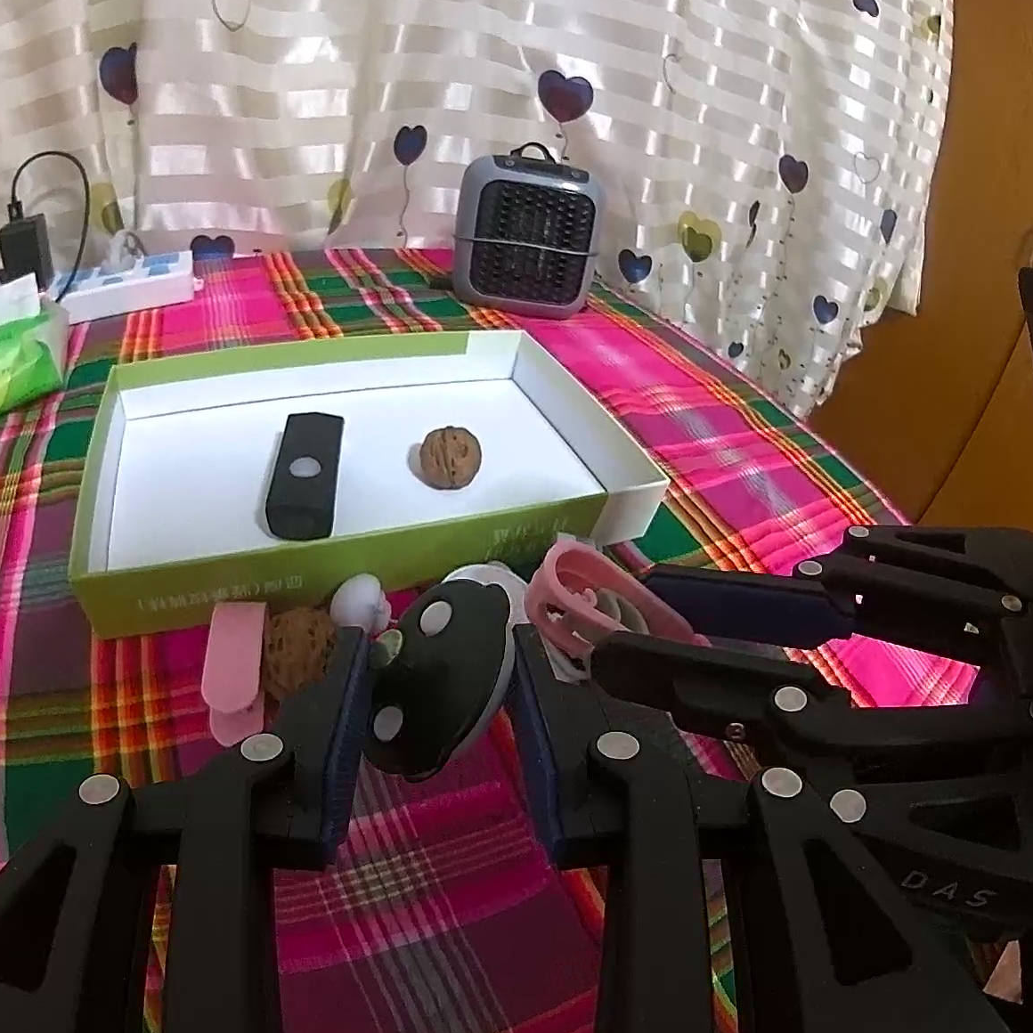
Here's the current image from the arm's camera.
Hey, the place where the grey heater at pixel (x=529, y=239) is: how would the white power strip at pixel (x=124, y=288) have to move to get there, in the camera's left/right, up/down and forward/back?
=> Right by 32.9 cm / up by 3.5 cm / forward by 2.7 cm
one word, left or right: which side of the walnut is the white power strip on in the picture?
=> Left
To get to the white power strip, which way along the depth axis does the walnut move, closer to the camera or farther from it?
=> Farther
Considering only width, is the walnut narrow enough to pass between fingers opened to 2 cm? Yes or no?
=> No
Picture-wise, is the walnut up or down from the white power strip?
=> Down
